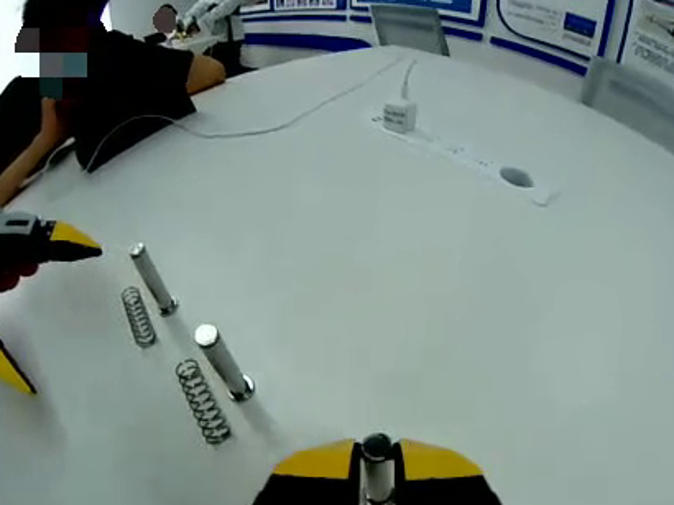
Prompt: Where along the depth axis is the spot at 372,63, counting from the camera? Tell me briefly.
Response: From where the picture was taken, the spot at 372,63 is about 30.0in away.

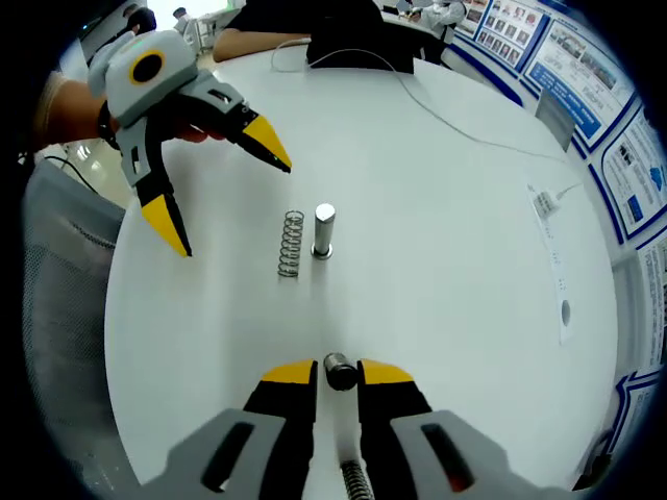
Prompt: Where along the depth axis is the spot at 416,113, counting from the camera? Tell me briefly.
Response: From where the picture was taken, the spot at 416,113 is about 10.5in away.

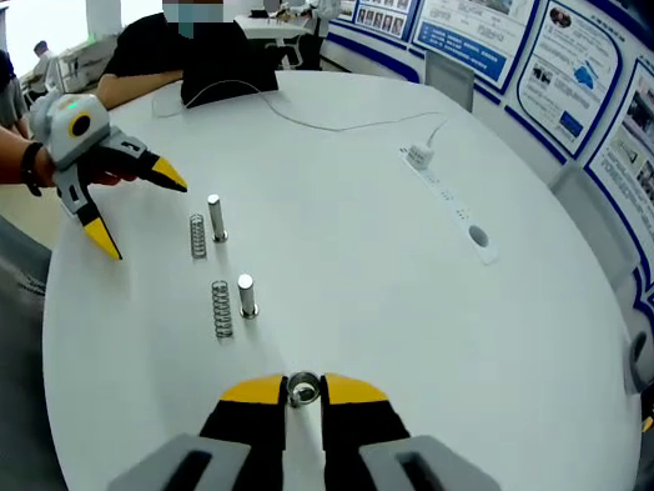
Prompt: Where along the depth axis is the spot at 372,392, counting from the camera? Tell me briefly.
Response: From where the picture was taken, the spot at 372,392 is about 3.3in away.

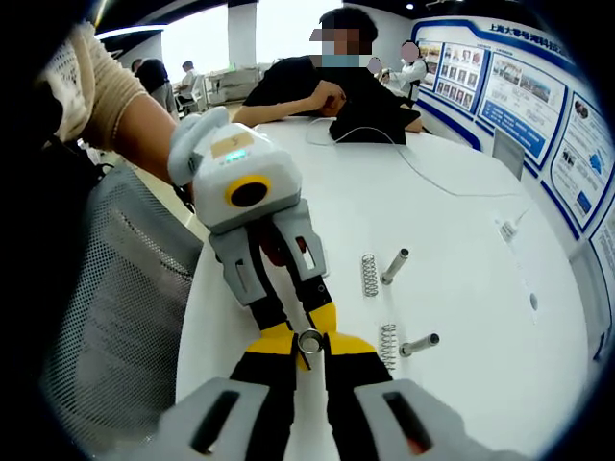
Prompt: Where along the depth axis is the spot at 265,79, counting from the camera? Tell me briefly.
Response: From where the picture was taken, the spot at 265,79 is about 20.7in away.

